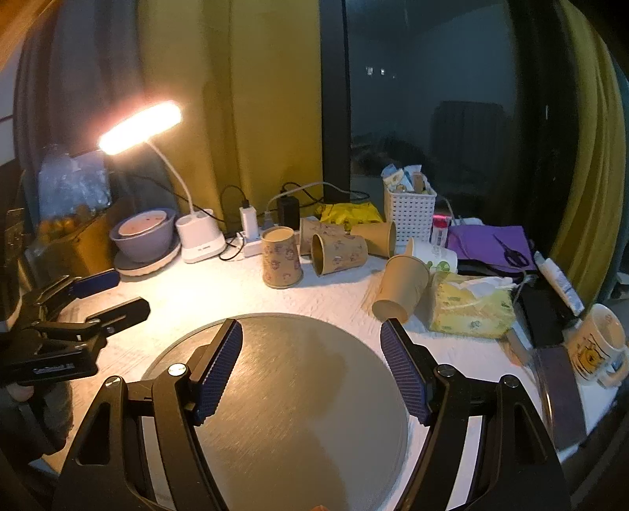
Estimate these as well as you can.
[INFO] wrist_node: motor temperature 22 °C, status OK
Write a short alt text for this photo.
Black gripper jaws reach over a white table with a round grey mat, paper cups and a lit desk lamp.
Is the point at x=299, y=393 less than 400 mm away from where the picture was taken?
Yes
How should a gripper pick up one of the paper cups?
Grip it gently around the sides so the thin paper doesn't get crushed.
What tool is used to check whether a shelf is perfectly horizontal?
A spirit level
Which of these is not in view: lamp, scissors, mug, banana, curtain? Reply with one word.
Banana
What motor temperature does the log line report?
22 °C
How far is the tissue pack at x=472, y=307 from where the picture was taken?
About 253 mm
